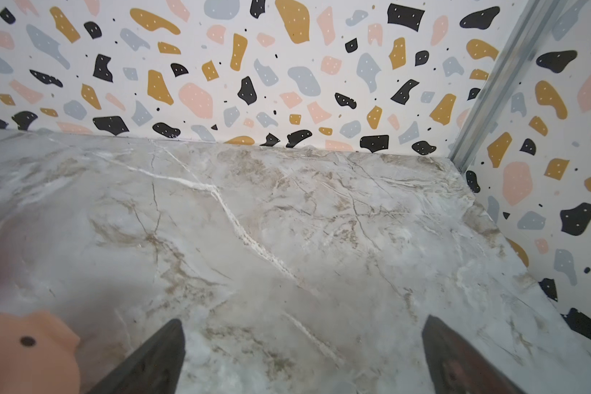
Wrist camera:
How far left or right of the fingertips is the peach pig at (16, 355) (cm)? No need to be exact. 16 centimeters to the left
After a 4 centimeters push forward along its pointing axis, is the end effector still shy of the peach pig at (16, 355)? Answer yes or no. No
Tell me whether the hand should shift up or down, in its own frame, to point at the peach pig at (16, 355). Down
